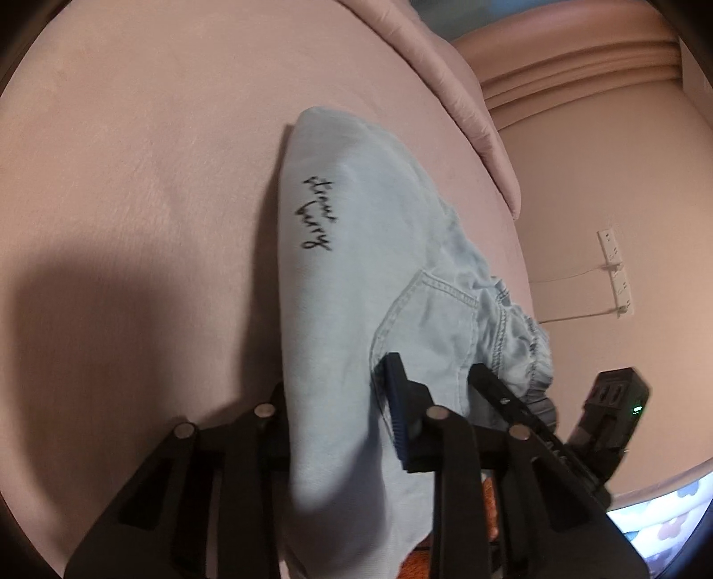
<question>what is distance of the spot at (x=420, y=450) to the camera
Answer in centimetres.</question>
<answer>Approximately 6.9cm.</answer>
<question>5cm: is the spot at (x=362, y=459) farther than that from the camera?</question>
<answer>yes</answer>
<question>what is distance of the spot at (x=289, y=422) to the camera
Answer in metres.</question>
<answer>Around 0.078m.</answer>
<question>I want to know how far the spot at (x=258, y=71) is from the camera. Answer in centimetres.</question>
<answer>About 12.8cm.</answer>
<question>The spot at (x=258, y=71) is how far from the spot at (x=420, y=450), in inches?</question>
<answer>roughly 8.6in</answer>
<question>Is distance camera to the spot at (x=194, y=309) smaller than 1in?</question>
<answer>no</answer>
